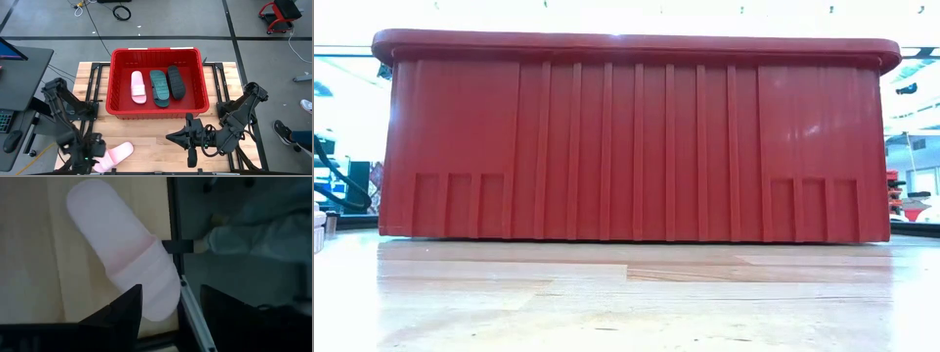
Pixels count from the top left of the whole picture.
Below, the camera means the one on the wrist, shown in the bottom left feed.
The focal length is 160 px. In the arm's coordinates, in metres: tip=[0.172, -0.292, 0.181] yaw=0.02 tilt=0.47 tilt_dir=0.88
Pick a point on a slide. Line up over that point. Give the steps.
Slide: at (122, 255)
Where the gripper would land: (136, 279)
Offset right in the image: about -0.018 m
Offset up in the image: about 0.037 m
Image right, in the arm's axes = (cos(yaw), sin(yaw)) = (cos(0.02), sin(0.02)) = (1.000, 0.020)
Image up, in the arm's axes = (-sin(yaw), cos(yaw)) = (-0.020, 1.000)
Move = offset right * image right + offset up * image up = -0.018 * (1.000, 0.020) + 0.037 * (-0.020, 1.000) = (-0.019, 0.037) m
Target = tip + move = (0.172, -0.292) + (-0.019, 0.037) = (0.153, -0.255) m
Length of the move = sqrt((-0.019)^2 + 0.037^2) = 0.042 m
Already lined up (within 0.02 m)? 0.042 >= 0.02, so no
